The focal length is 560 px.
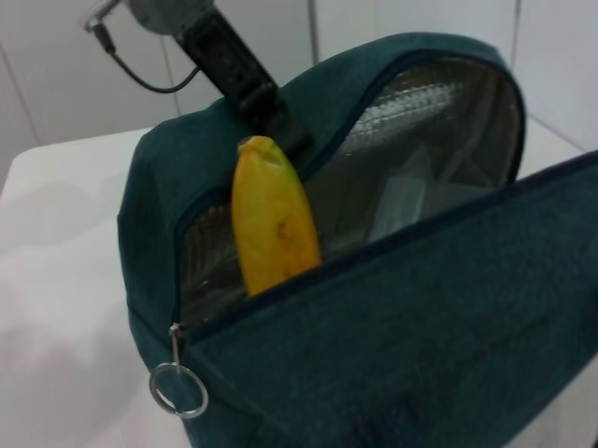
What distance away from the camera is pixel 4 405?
0.387 metres

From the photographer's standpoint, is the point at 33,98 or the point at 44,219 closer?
the point at 44,219

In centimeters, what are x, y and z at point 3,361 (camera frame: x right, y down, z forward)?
(-22.2, 10.0, 42.1)

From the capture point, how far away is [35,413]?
1.251 feet

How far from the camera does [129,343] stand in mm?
432

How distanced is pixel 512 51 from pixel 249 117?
0.486 metres

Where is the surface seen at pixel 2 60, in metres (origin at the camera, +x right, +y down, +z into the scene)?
(-0.742, -0.409, 1.400)

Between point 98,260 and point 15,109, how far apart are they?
45.96 inches

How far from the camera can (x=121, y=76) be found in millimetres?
1477

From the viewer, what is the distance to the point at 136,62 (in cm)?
146.1

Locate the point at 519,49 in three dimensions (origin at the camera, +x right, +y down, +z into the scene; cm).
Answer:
(24.7, -20.5, 65.8)

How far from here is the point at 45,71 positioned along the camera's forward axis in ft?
4.709

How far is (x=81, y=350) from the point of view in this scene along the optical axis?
0.427m

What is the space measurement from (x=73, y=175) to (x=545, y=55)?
0.539m

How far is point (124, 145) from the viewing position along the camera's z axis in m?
0.706

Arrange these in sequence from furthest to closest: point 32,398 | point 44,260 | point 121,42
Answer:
1. point 121,42
2. point 44,260
3. point 32,398

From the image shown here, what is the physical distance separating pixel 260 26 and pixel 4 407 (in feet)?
4.042

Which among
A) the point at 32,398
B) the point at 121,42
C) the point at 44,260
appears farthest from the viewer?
the point at 121,42

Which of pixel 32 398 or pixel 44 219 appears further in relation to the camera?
pixel 44 219

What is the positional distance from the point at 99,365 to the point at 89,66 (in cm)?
121.6

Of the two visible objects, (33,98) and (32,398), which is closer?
(32,398)

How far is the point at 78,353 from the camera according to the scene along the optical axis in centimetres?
42.4

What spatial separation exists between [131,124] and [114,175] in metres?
0.982
